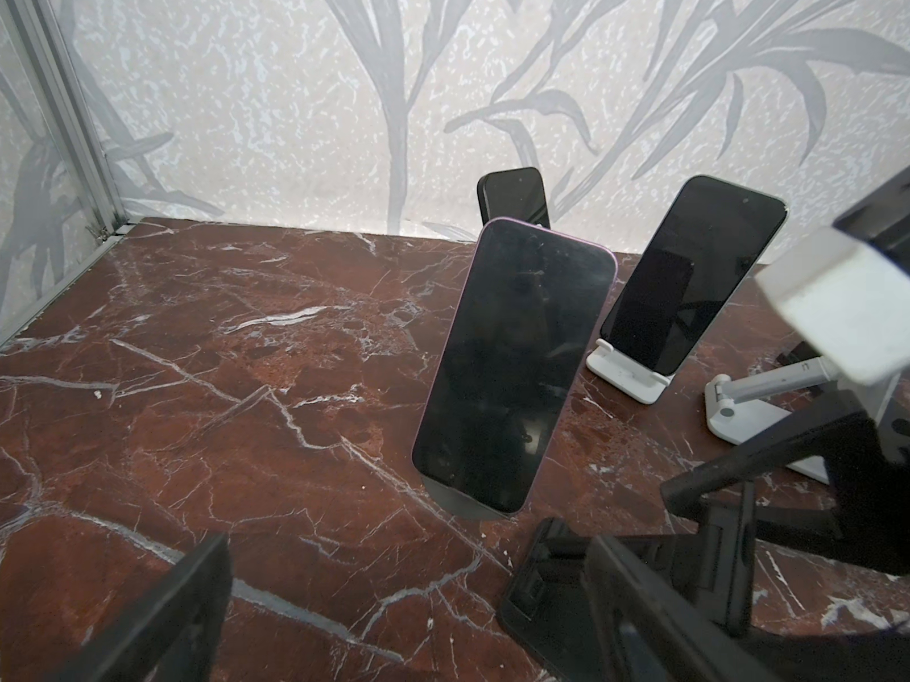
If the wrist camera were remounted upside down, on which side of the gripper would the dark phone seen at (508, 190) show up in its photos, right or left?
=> left
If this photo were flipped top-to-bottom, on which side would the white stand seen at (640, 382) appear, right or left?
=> right
